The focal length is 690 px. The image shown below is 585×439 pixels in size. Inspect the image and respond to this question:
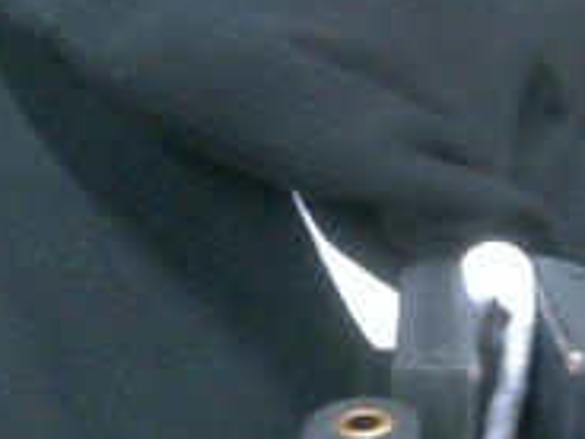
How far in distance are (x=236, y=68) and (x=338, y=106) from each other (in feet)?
0.084

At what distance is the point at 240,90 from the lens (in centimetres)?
16.2

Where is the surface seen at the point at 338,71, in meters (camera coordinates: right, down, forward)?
(0.012, -0.035, 0.166)

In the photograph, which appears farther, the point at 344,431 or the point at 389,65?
the point at 389,65

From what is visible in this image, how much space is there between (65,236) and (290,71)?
60 millimetres

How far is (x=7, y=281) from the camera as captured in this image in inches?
5.58

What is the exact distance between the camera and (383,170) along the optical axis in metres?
0.143

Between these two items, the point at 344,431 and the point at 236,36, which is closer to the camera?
the point at 344,431

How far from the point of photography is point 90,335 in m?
0.132

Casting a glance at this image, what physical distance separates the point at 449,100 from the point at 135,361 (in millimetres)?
94

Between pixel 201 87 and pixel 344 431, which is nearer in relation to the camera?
pixel 344 431

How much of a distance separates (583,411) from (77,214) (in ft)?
0.385

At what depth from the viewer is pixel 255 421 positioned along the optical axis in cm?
11.9

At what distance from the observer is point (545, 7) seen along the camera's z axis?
0.605 ft

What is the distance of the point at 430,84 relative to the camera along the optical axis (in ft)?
0.552

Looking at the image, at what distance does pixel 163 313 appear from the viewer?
138mm

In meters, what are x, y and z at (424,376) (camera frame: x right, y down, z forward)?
(0.015, 0.018, 0.075)

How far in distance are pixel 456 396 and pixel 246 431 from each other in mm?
52

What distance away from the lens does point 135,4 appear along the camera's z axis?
0.188m

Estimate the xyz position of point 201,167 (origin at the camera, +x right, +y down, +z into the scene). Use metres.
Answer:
(-0.020, -0.012, 0.168)

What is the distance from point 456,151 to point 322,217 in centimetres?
3.4
